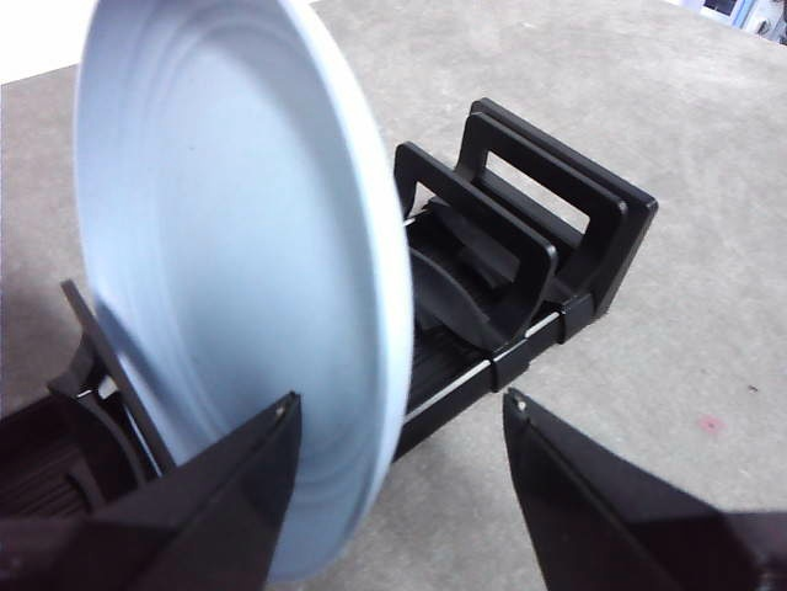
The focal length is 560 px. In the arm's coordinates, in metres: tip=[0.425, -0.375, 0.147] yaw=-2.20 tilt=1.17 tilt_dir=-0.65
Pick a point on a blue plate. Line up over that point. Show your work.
Blue plate: at (235, 246)
Going straight down, the gripper lands at: (402, 409)
Offset right in the image ≈ -0.050 m
Offset up in the image ≈ 0.053 m
Image right, in the arm's axes = (cos(yaw), sin(yaw)) = (cos(-2.20), sin(-2.20)) = (-0.589, -0.808)
Image up, in the arm's axes = (-sin(yaw), cos(yaw)) = (0.808, -0.589)
Move = offset right × image right + offset up × image up = -0.050 × (-0.589, -0.808) + 0.053 × (0.808, -0.589) = (0.072, 0.009) m
New position = tip + move = (0.425, -0.375) + (0.072, 0.009) = (0.497, -0.366) m
Distance to move = √(0.072² + 0.009²) = 0.073 m
Lined up before moving (within 0.02 m)? 0.073 ≥ 0.02, so no
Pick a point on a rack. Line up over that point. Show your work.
Rack: at (578, 246)
Going straight down, the gripper lands at: (402, 409)
Offset right in the image ≈ 0.091 m
Offset up in the image ≈ 0.144 m
Image right, in the arm's axes = (cos(yaw), sin(yaw)) = (cos(-2.20), sin(-2.20)) = (-0.589, -0.808)
Image up, in the arm's axes = (-sin(yaw), cos(yaw)) = (0.808, -0.589)
Move = offset right × image right + offset up × image up = 0.091 × (-0.589, -0.808) + 0.144 × (0.808, -0.589) = (0.063, -0.158) m
New position = tip + move = (0.425, -0.375) + (0.063, -0.158) = (0.488, -0.533) m
Distance to move = √(0.063² + (-0.158)²) = 0.170 m
Lined up before moving (within 0.02 m)? 0.170 ≥ 0.02, so no
